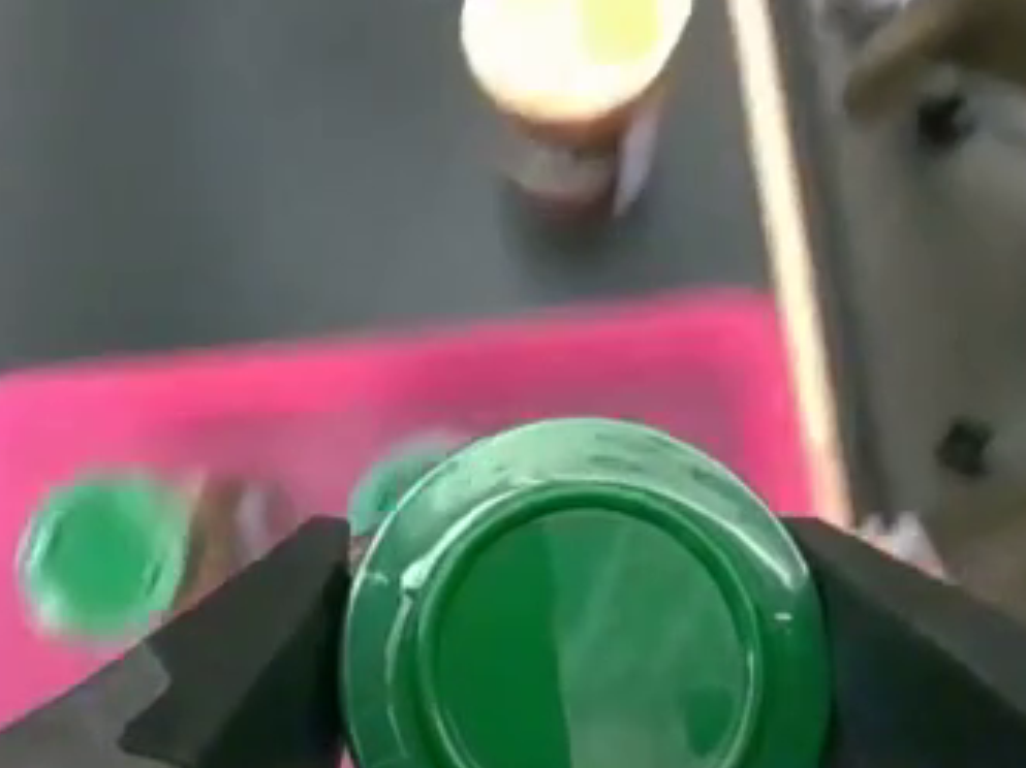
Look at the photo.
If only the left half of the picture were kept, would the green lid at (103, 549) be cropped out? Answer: no
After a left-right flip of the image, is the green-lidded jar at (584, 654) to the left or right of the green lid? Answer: left
